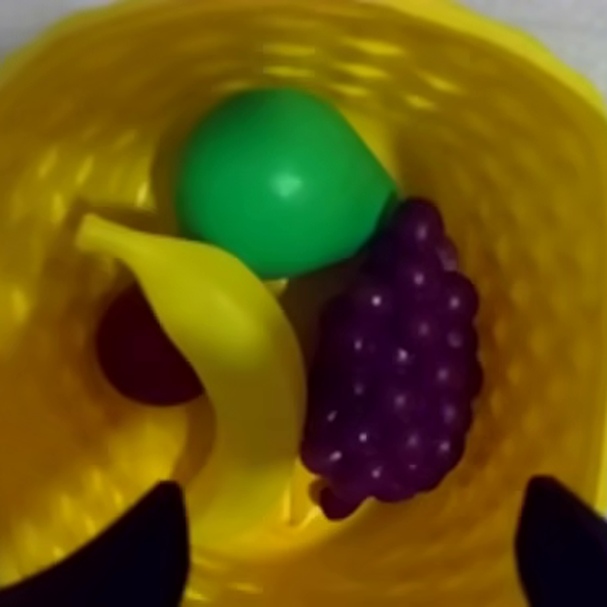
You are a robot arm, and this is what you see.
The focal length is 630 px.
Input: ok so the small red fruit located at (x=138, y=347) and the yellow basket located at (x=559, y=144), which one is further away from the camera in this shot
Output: The small red fruit
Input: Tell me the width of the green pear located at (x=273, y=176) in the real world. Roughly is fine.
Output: 70 millimetres
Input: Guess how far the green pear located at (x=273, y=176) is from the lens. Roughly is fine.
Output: 192 millimetres
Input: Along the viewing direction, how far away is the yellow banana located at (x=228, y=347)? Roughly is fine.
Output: 200 millimetres
